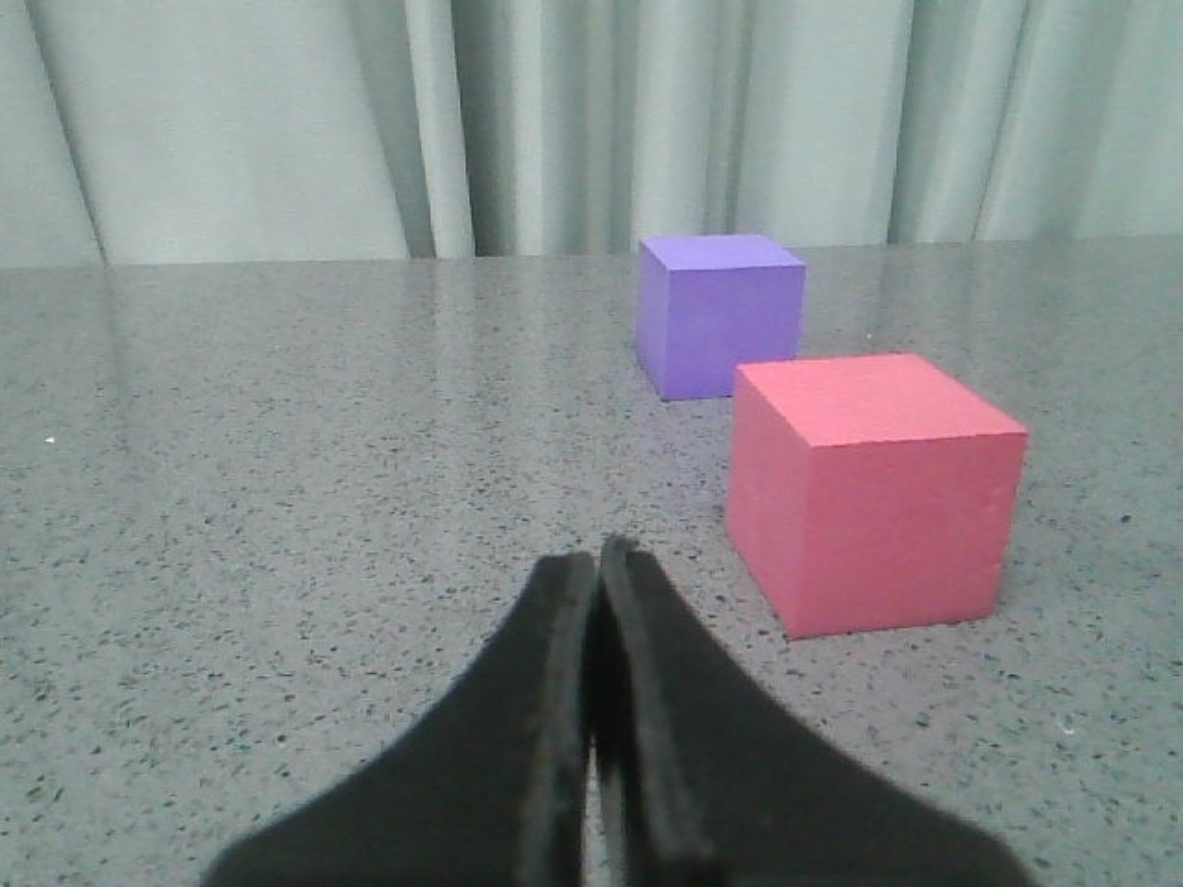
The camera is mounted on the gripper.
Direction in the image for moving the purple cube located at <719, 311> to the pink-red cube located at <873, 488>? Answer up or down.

Down.

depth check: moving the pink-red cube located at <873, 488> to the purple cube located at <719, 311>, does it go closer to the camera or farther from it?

Farther.

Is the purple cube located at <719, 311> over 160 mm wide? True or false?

False.

